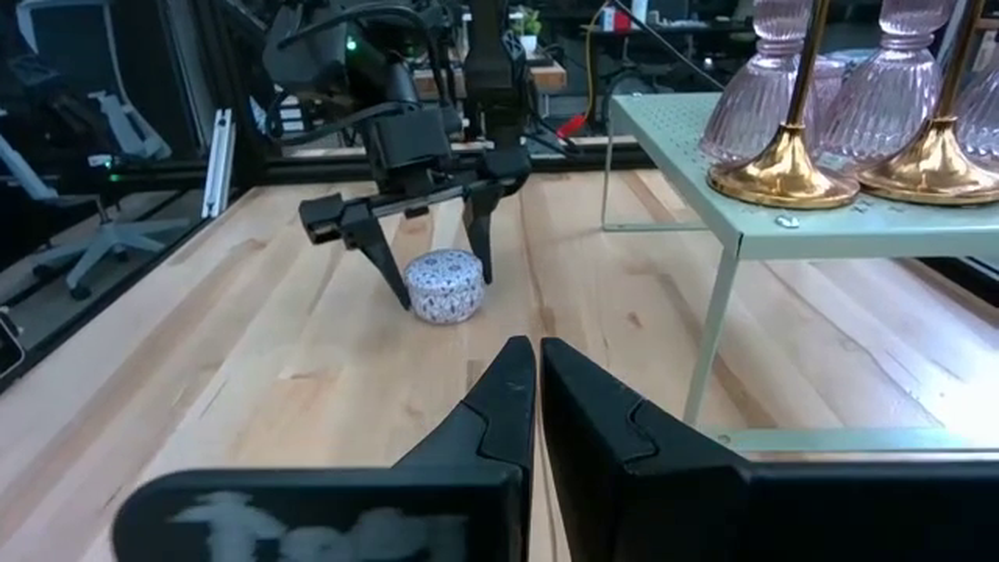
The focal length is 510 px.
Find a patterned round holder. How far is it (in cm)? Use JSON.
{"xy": [445, 283], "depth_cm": 36.8}
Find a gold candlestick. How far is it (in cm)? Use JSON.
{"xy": [778, 180], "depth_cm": 23.1}
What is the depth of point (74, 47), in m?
1.912
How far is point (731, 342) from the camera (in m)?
0.361
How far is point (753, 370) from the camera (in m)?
0.334
